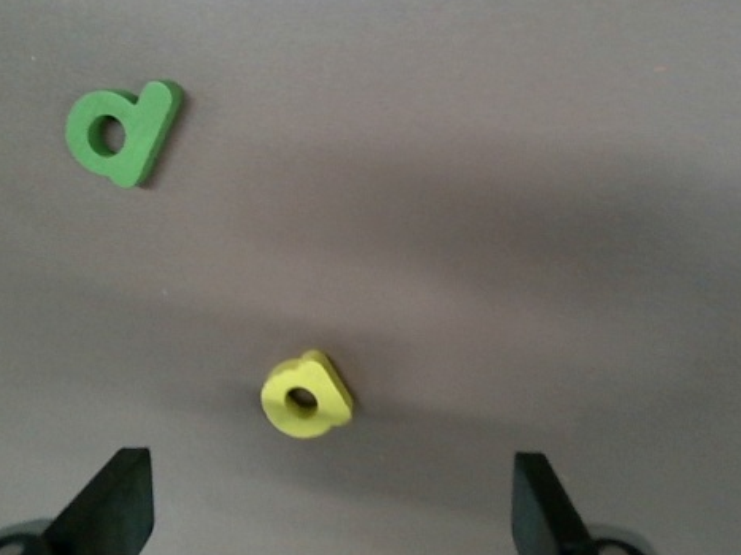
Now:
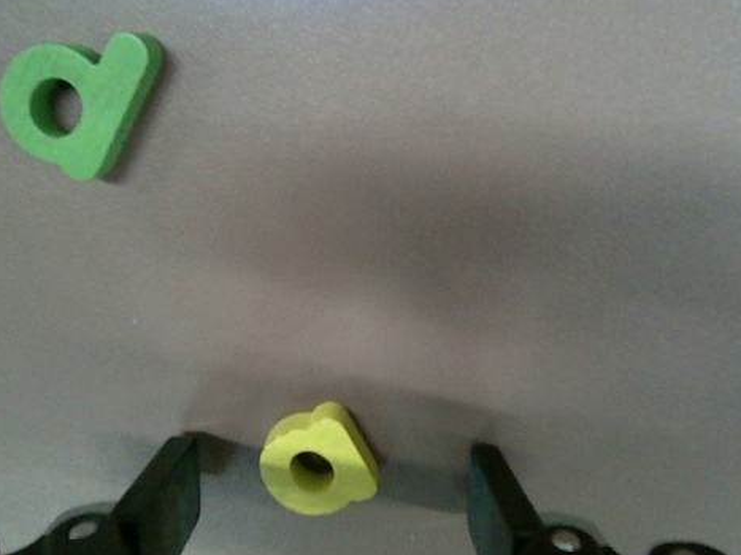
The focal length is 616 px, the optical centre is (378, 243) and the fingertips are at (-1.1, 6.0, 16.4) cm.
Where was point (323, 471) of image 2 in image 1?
[309, 403]
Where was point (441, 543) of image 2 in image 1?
[405, 459]
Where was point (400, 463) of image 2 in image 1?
[370, 395]
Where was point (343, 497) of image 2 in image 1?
[326, 423]
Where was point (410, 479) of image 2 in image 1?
[377, 408]
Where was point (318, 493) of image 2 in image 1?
[306, 421]
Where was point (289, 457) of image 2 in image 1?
[283, 392]
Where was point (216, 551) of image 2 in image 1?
[229, 468]
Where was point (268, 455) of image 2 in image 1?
[267, 391]
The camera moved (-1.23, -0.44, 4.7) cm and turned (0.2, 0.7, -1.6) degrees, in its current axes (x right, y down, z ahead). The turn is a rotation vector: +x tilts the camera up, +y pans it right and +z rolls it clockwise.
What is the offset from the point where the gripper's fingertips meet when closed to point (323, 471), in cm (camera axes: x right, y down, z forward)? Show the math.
In image 1: (309, 403)
Lens distortion: small
Corrected for the turn = (309, 403) rotated by (-0.2, -0.7, 1.6) degrees = (297, 403)
Parallax in y = 403 - 471 = -68 px
Pixels from centre = 403 - 243 = 160 px
Depth = (focal length * move down - pixels from centre * move ahead) / parallax = (616 * (-0.44) - 160 * 4.7) / (-68) = (-271.04 - 752) / (-68) = -1023.04 / (-68) = 15.0 cm
Right of the camera = (x - centre x) * depth / focal length = (323 - 378) * 15.0 / 616 = -1.3 cm
Down from the camera = (y - centre y) * depth / focal length = (471 - 243) * 15.0 / 616 = 5.6 cm
Offset = (right, down, depth) - fingertips = (-1.3, 5.6, 15.0) - (-1.1, 6.0, 16.4) = (-0.2, -0.4, -1.4) cm
Is that point where the fingertips would close? yes
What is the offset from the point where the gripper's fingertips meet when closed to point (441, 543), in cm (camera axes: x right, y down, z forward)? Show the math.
In image 1: (405, 459)
Lens distortion: small
Corrected for the turn = (405, 459) rotated by (-0.2, -0.7, 1.6) degrees = (391, 462)
Parallax in y = 462 - 543 = -81 px
Pixels from centre = 462 - 243 = 219 px
Depth = (focal length * move down - pixels from centre * move ahead) / parallax = (616 * (-0.44) - 219 * 4.7) / (-81) = (-271.04 - 1029.3) / (-81) = -1300.34 / (-81) = 16.1 cm
Right of the camera = (x - centre x) * depth / focal length = (441 - 378) * 16.1 / 616 = 1.6 cm
Down from the camera = (y - centre y) * depth / focal length = (543 - 243) * 16.1 / 616 = 7.8 cm
Offset = (right, down, depth) - fingertips = (1.6, 7.8, 16.1) - (-1.1, 6.0, 16.4) = (2.7, 1.8, -0.3) cm
Is that point where the fingertips would close? no
